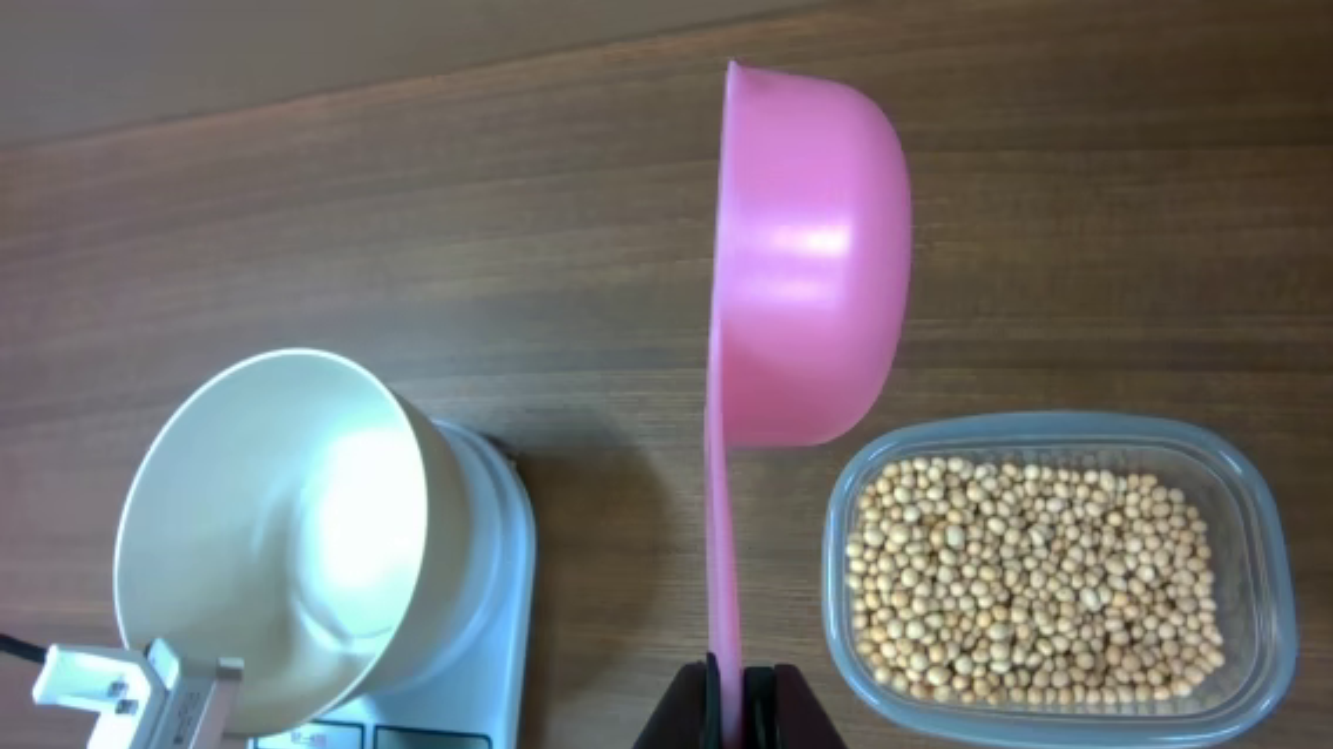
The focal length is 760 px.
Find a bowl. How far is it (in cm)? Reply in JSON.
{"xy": [1061, 437], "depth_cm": 29.0}
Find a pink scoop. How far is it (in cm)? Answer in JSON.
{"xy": [815, 207], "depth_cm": 11.3}
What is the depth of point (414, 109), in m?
0.526
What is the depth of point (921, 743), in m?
0.335
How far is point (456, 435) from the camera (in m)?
0.393
